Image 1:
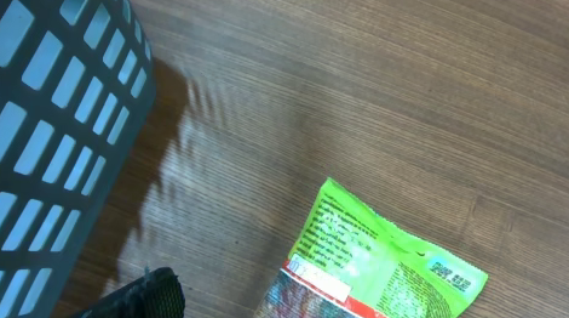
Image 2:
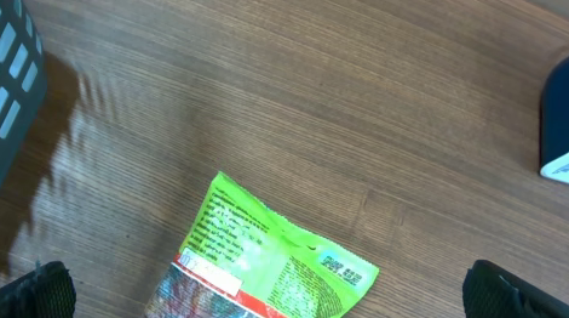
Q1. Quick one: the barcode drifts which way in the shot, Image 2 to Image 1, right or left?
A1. right

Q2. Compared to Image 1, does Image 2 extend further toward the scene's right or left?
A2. right

